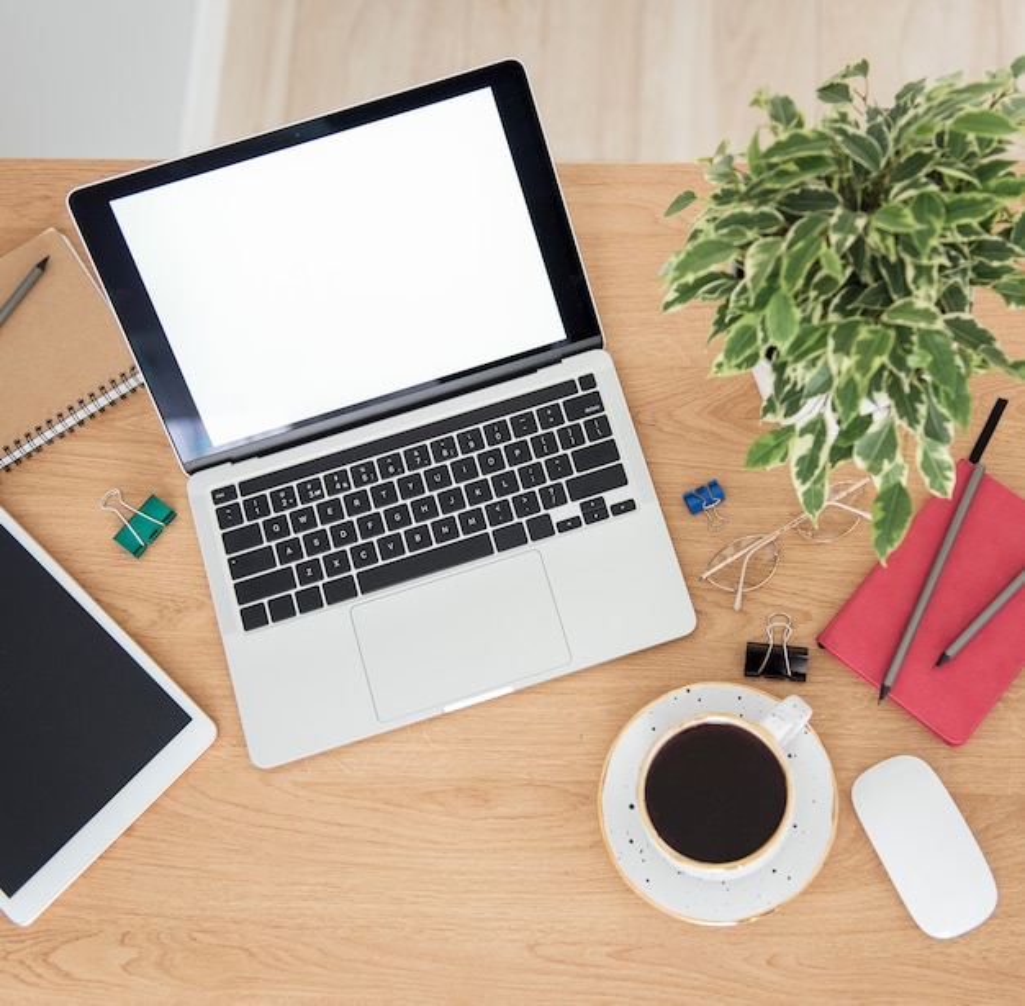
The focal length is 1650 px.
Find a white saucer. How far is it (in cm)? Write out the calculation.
Pixel: (696, 888)
Edge pixels: (611, 751), (814, 875)
Span in pixels = sqrt((814 - 611)^2 + (875 - 751)^2) = 238 px
Physical span ≈ 14.6 cm
Depth = focal length * physical span / span in pixels = 1650 * 14.6 / 238 = 101.2 cm
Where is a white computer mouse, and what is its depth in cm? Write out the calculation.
Pixel: (925, 846)
Edge pixels: (880, 762), (971, 928)
Span in pixels = sqrt((971 - 880)^2 + (928 - 762)^2) = 189 px
Physical span ≈ 11.5 cm
Depth = focal length * physical span / span in pixels = 1650 * 11.5 / 189 = 100.4 cm
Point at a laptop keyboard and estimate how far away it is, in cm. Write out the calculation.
Pixel: (419, 503)
Edge pixels: (230, 562), (613, 441)
Span in pixels = sqrt((613 - 230)^2 + (562 - 441)^2) = 402 px
Physical span ≈ 26.5 cm
Depth = focal length * physical span / span in pixels = 1650 * 26.5 / 402 = 108.8 cm
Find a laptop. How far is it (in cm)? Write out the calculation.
Pixel: (388, 410)
Edge pixels: (295, 125), (482, 700)
Span in pixels = sqrt((482 - 295)^2 + (700 - 125)^2) = 605 px
Physical span ≈ 39.6 cm
Depth = focal length * physical span / span in pixels = 1650 * 39.6 / 605 = 108.0 cm
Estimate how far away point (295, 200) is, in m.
1.056
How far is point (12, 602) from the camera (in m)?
1.091
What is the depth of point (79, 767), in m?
1.065
